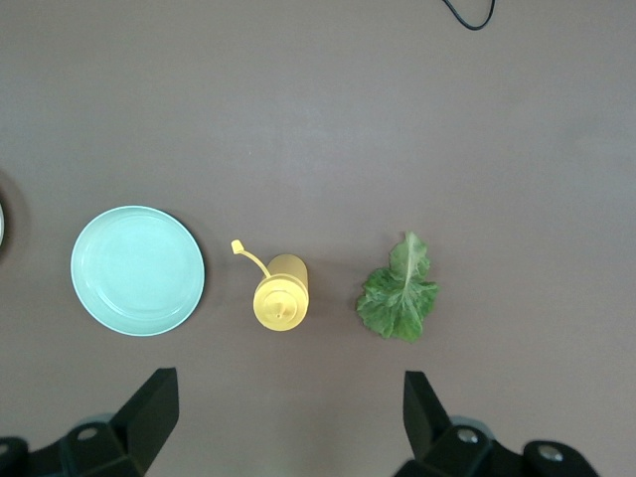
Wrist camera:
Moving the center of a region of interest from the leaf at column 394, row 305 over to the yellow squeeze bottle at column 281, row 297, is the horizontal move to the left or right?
Left
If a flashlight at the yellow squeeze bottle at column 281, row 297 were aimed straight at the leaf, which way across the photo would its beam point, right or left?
Right
